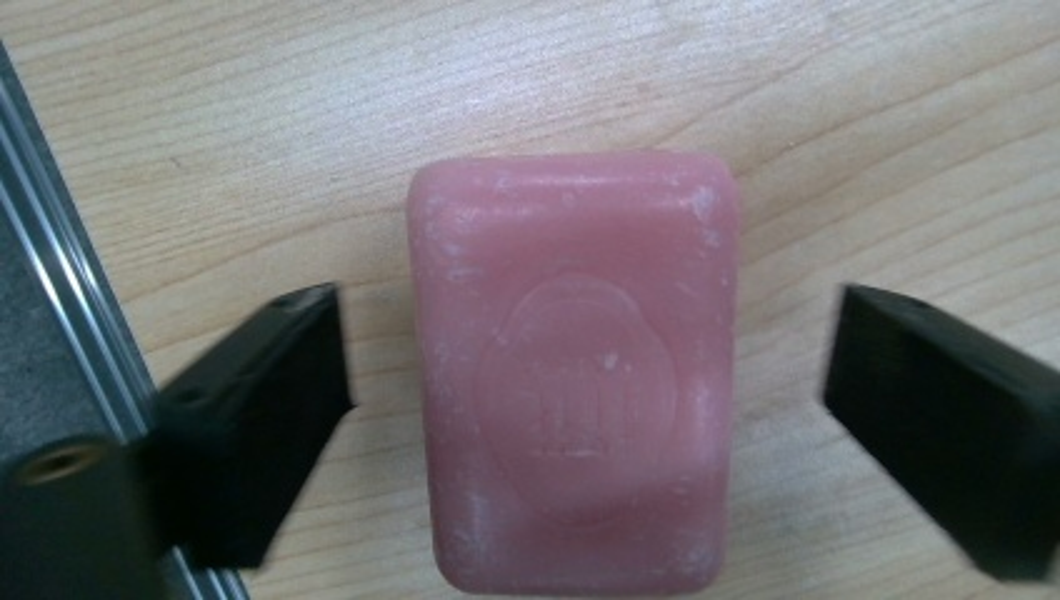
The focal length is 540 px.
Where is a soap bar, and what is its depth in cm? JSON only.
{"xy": [573, 381], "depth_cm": 8.6}
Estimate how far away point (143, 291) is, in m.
0.119
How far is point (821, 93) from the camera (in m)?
0.104
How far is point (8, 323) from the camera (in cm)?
84.3
